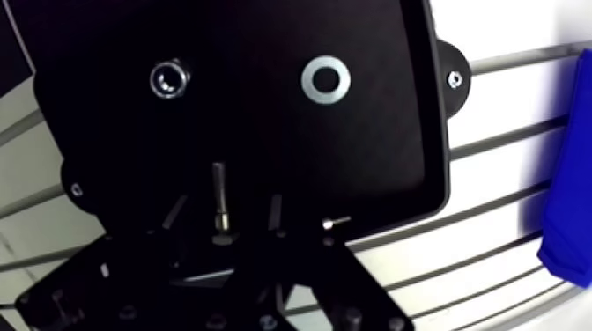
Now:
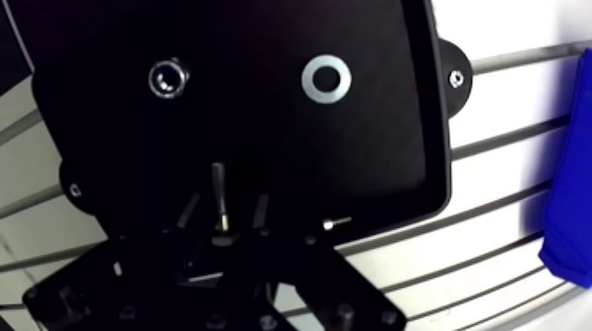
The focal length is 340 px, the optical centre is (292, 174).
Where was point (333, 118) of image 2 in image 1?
[332, 119]
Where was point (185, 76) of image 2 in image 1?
[186, 77]
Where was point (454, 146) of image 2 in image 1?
[452, 146]
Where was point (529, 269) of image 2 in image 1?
[528, 269]
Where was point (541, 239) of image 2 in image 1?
[539, 239]
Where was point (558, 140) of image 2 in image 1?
[557, 140]
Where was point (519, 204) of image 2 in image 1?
[517, 204]
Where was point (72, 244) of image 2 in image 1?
[74, 243]
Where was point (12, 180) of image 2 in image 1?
[14, 180]
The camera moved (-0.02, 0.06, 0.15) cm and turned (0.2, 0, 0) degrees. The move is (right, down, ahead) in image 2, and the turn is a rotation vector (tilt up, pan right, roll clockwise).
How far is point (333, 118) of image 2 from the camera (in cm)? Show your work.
Same point in image 1: (332, 119)
Lens distortion: small
Without the rotation = (332, 119) rotated by (-0.2, 0, 0) degrees = (332, 120)
Shift in y = 120 - 118 = 2 px, too small to triangulate
Estimated depth ≈ 16.6 cm
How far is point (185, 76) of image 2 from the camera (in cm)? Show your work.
Same point in image 1: (186, 77)
Lens distortion: too large to triangulate
Estimated depth ≈ 14.3 cm
